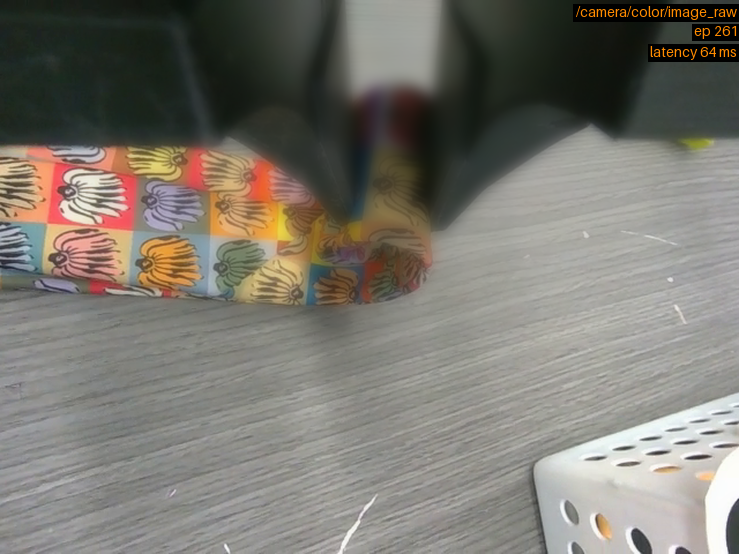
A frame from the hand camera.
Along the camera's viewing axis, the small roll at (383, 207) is twelve centimetres out.
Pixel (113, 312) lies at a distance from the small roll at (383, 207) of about nine centimetres.
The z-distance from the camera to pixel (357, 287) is seventeen centimetres.
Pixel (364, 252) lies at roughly sixteen centimetres from the camera.
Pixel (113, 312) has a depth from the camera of sixteen centimetres.
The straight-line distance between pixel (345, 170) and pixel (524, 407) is fourteen centimetres.
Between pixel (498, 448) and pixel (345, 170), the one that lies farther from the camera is pixel (498, 448).
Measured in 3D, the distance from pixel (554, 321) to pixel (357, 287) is ten centimetres.
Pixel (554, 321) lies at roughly twenty-one centimetres from the camera.
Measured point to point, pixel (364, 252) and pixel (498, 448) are ten centimetres apart.
